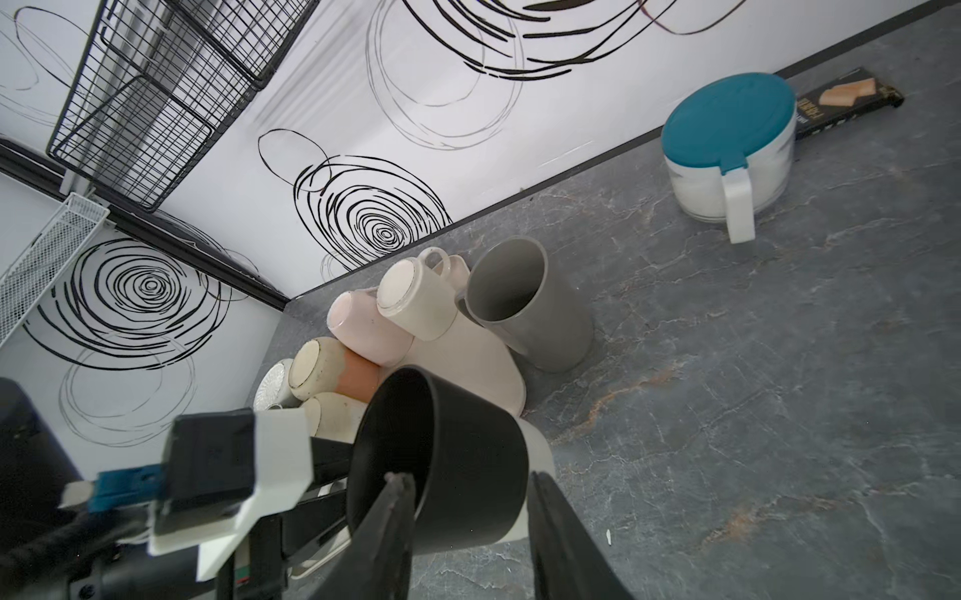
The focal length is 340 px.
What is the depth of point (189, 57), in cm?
40.6
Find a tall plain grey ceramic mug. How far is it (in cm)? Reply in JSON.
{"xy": [545, 309], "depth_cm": 26.5}
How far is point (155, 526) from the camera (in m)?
0.111
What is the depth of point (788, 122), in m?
0.237
